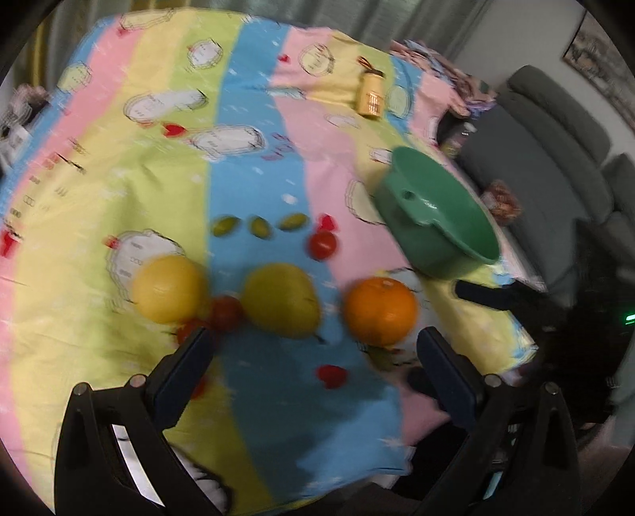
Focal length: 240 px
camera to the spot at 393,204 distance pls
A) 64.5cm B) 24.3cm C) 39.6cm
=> B) 24.3cm
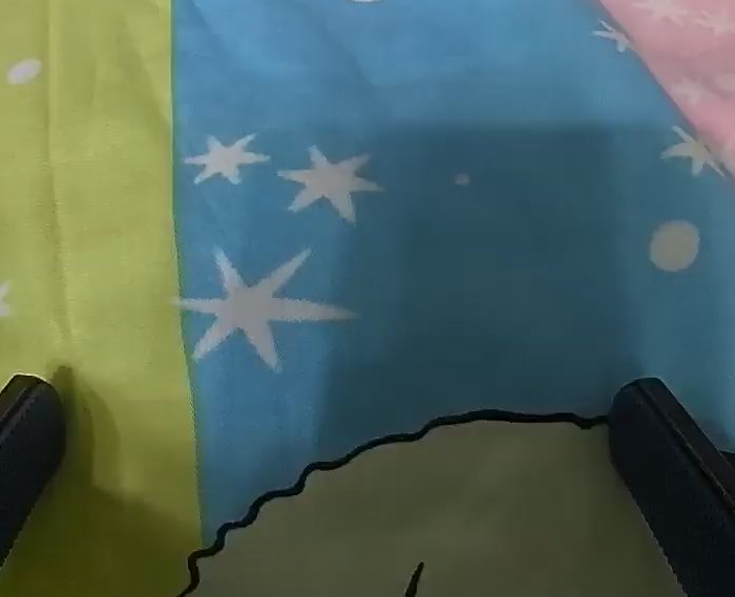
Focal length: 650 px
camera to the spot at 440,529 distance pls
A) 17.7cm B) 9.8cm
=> B) 9.8cm
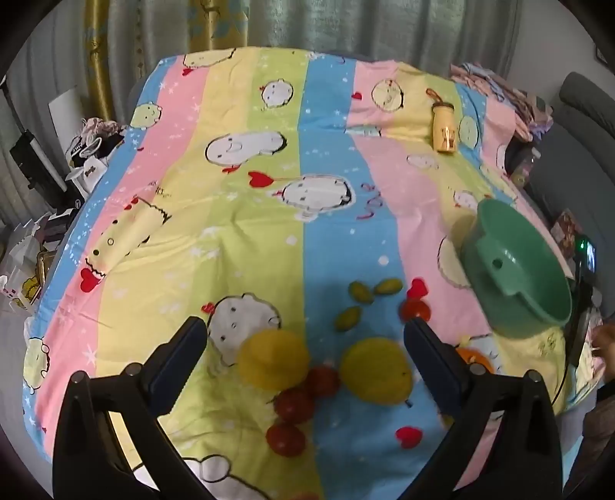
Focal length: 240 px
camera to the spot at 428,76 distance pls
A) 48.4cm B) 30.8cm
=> A) 48.4cm
